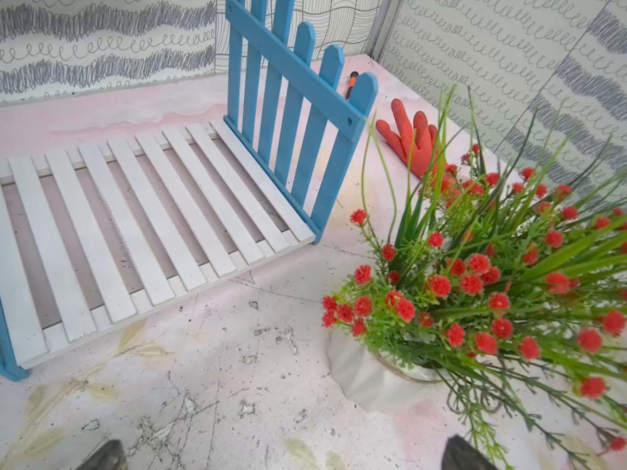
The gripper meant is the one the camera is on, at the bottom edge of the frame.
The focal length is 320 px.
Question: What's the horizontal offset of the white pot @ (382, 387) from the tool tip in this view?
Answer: right by 7.0 cm

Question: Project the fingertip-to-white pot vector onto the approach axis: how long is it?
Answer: 11.2 cm

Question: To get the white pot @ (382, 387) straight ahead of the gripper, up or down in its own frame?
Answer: down

